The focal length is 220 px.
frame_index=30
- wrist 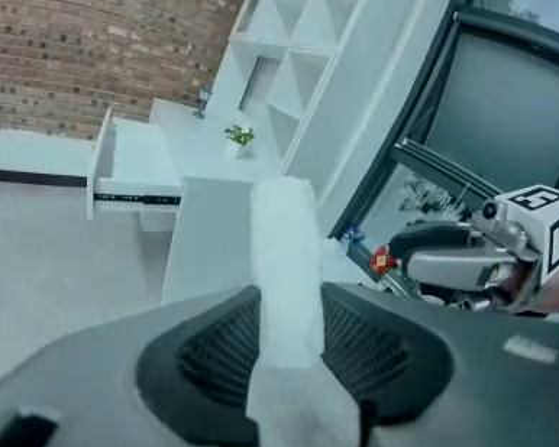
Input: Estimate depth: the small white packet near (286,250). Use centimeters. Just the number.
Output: 10.8
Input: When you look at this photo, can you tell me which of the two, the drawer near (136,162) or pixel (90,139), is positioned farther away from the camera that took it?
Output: pixel (90,139)
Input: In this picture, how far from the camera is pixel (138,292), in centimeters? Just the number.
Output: 97.9
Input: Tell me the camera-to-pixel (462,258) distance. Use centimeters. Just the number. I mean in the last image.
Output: 15.0
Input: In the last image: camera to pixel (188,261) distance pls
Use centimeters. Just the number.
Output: 78.1
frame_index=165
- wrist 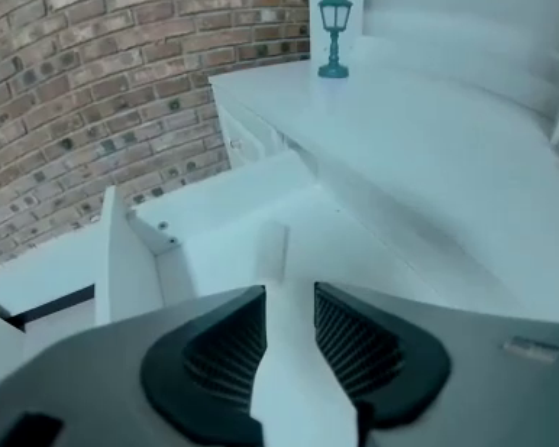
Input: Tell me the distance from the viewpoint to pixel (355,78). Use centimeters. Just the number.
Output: 40.6
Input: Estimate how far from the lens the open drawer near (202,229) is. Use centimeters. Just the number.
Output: 31.0
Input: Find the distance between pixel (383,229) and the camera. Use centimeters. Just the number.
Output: 27.0
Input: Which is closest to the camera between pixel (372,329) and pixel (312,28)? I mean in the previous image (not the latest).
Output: pixel (372,329)
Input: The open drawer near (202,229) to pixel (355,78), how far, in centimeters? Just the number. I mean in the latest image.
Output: 44.7
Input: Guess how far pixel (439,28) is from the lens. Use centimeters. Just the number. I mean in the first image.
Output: 67.3
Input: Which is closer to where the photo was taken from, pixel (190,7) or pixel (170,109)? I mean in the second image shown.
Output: pixel (190,7)
